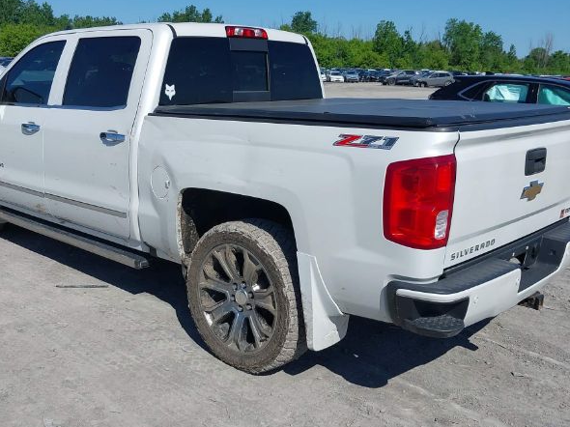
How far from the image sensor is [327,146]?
3191 mm

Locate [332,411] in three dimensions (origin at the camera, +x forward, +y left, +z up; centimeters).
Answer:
(350, -26, -107)

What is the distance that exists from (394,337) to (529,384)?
93 cm

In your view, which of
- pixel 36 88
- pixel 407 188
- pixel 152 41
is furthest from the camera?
pixel 36 88

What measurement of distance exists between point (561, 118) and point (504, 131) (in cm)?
89

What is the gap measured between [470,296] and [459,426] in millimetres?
794

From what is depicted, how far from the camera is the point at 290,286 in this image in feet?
11.5

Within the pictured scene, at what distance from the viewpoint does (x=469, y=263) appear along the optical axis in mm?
3331

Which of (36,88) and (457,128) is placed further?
(36,88)

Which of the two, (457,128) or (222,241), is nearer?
(457,128)

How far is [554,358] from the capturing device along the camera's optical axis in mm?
4241

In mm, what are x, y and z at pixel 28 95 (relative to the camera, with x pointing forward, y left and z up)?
(5267, 2165, 1000)

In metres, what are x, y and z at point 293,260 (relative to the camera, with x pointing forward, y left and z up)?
(3.57, -0.04, -0.26)

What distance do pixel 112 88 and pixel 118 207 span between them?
857mm

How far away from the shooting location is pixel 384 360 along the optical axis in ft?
13.5

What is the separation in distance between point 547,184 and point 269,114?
1.69m

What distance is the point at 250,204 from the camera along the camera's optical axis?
3981 mm

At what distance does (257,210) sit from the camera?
157 inches

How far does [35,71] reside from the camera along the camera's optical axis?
5.25m

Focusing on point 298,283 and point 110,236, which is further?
point 110,236

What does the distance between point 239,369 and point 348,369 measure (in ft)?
2.23

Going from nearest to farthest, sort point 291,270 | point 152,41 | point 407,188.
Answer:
point 407,188 < point 291,270 < point 152,41

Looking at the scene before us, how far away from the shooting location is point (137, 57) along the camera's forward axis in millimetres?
4328
